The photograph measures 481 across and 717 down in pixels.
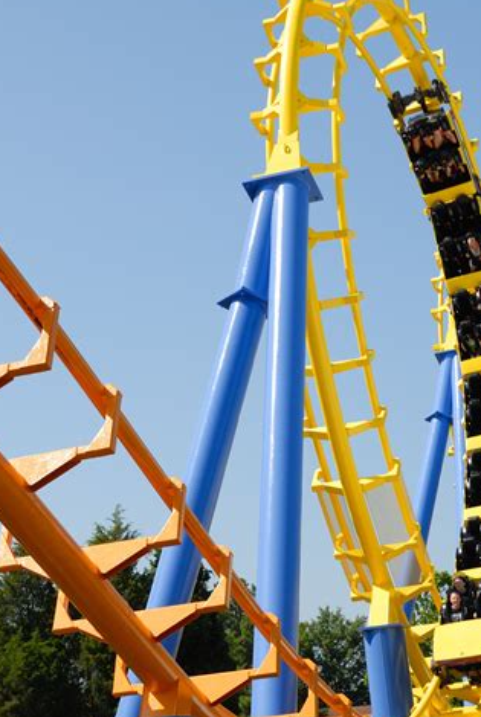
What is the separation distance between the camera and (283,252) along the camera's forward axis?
735cm

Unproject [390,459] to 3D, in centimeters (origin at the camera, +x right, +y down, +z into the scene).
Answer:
(115, 78, 926)

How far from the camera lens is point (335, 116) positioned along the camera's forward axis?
9.55 meters

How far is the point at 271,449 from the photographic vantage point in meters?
6.61

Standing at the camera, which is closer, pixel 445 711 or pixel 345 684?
pixel 445 711

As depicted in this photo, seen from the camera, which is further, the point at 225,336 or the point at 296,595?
the point at 225,336

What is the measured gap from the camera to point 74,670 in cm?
2748

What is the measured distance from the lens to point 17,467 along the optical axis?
13.0 ft

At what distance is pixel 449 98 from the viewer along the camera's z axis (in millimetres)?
11652

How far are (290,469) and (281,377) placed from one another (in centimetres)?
60

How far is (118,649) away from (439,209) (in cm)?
756

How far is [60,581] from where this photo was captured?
4206 mm

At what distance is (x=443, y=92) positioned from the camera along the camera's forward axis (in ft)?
38.0

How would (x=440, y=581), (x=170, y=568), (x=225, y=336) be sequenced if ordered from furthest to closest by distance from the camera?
(x=440, y=581), (x=225, y=336), (x=170, y=568)

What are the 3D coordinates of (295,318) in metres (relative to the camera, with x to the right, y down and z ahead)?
(0.32, -0.24, 7.07)

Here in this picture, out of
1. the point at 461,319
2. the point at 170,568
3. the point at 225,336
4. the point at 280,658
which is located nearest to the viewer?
the point at 280,658

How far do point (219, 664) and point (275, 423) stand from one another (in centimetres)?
2008

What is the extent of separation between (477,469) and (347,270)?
210 centimetres

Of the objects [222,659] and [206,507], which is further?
[222,659]

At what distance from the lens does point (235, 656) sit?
35.6 metres

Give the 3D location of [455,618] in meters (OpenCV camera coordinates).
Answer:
(1.62, 1.96, 9.00)

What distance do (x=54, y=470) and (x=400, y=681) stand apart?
430 centimetres

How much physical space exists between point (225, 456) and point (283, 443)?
44 centimetres
